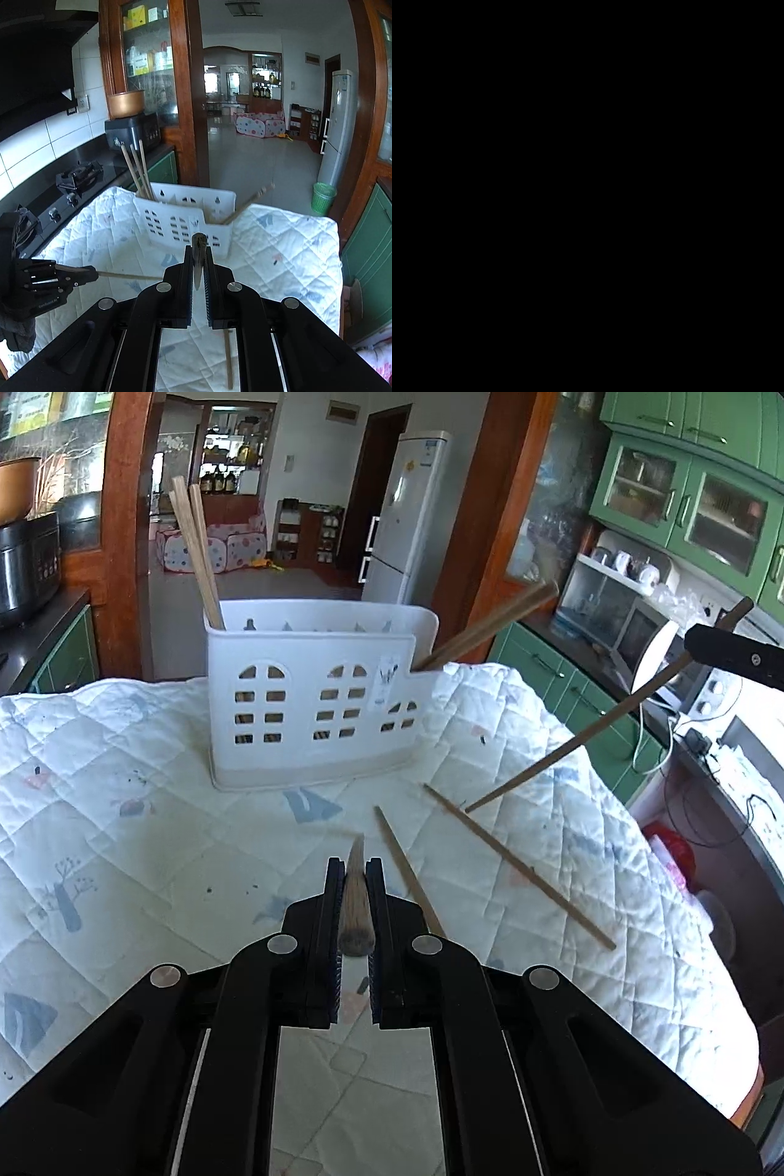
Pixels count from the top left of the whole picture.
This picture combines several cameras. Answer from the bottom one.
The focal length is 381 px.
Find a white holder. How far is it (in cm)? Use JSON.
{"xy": [317, 695], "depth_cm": 27.4}
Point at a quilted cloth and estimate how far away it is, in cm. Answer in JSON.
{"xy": [75, 806], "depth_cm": 25.7}
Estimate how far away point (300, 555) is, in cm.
376.0
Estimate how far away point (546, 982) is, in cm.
6.2
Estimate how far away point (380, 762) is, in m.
0.355
